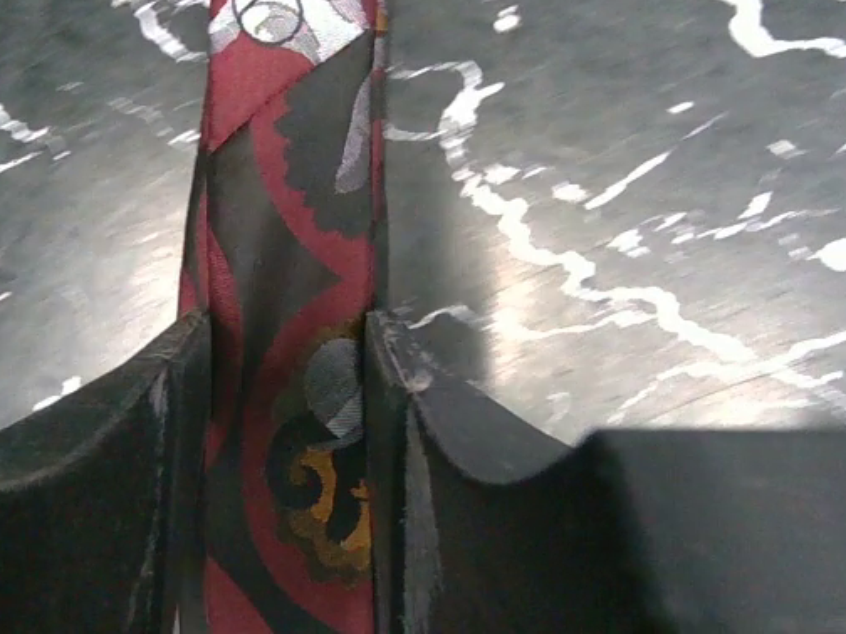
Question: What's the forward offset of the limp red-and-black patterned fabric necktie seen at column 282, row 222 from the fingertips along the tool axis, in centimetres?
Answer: Close to 1.5 cm.

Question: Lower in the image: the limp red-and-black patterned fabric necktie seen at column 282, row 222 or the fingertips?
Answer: In the image, the fingertips appear lower than the limp red-and-black patterned fabric necktie seen at column 282, row 222.

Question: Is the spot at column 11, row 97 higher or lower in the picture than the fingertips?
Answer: The spot at column 11, row 97 is higher in the picture.

